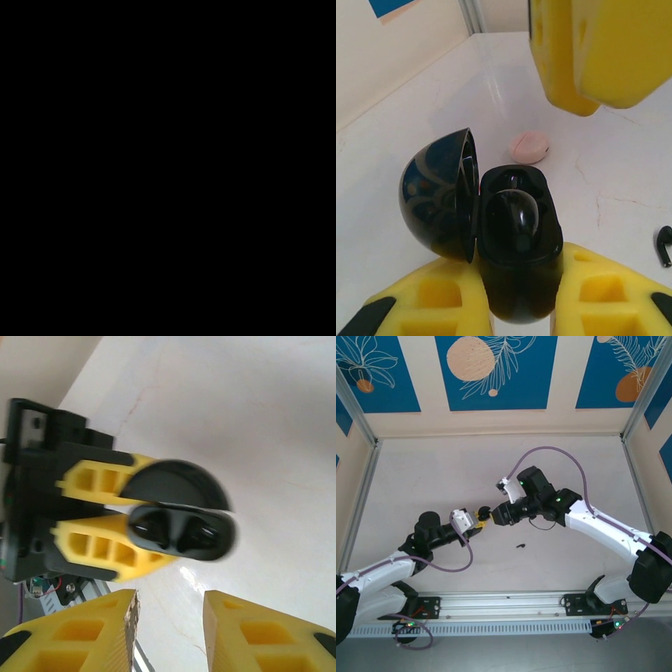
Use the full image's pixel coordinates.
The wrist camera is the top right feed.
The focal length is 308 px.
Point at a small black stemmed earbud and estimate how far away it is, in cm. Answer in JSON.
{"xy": [666, 236], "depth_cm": 25.2}
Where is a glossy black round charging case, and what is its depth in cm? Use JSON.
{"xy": [517, 223], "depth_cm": 7.2}
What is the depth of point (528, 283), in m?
0.071
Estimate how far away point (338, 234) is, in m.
0.346
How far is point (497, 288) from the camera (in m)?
0.072
